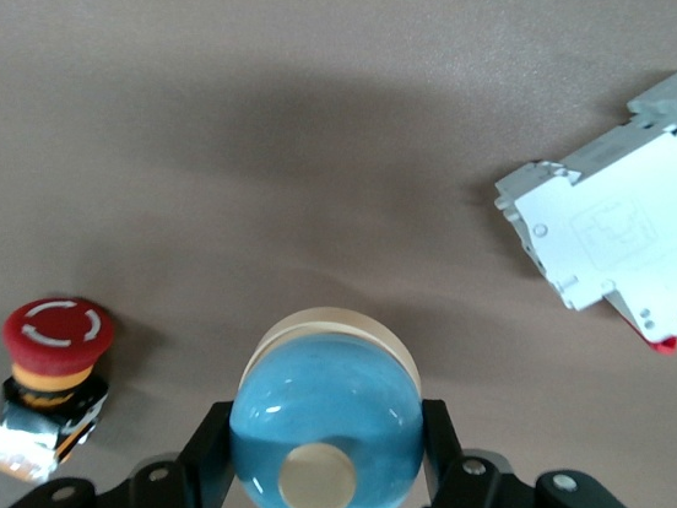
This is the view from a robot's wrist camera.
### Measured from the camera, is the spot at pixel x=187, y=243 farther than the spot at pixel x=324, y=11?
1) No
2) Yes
2) Yes

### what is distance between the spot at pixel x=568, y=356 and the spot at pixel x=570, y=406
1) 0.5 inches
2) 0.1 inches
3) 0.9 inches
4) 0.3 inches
3) 0.9 inches

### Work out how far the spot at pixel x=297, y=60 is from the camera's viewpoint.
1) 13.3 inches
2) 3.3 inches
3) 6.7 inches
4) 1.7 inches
3) 6.7 inches

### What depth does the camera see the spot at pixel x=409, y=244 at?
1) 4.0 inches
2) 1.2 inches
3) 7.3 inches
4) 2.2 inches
3) 7.3 inches

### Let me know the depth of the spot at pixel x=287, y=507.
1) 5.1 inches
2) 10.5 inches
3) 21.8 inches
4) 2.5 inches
1) 5.1 inches

